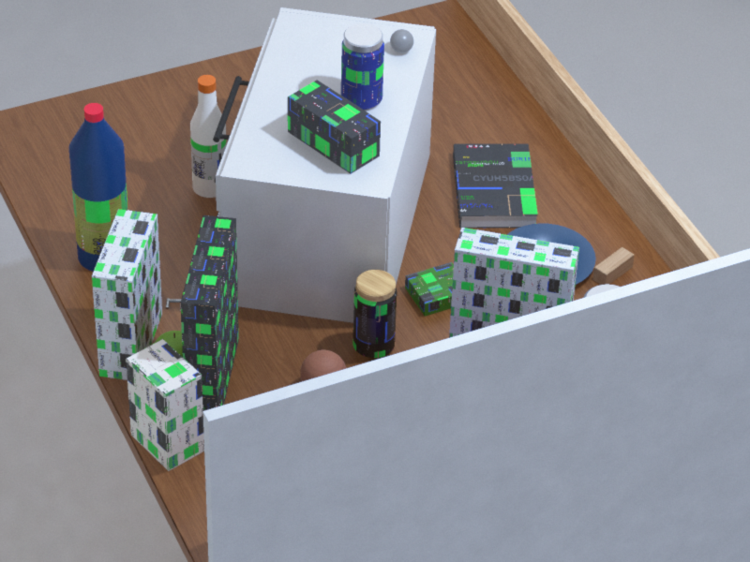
Q1. Depth of the surface at (504,205) from the viewer?
Options: 774 centimeters | 209 centimeters | 1491 centimeters | 402 centimeters
A1. 402 centimeters

Q2. How far apart, point to point, are the box seen at (127,291) and the surface at (22,346)?
Options: 45 centimeters | 157 centimeters | 24 centimeters | 84 centimeters
A2. 157 centimeters

Q3. From where the camera sits, does the surface at (449,29) lie nearer than the jar seen at (363,65)?
Options: Yes | No
A3. No

Q4. From the viewpoint of this shot, is the bottle seen at (203,140) under 950 centimeters away?
Options: No | Yes
A4. Yes

Q5. Calculate the distance from the bottle seen at (203,140) to the jar seen at (363,65).
Options: 20 centimeters | 37 centimeters
A5. 37 centimeters

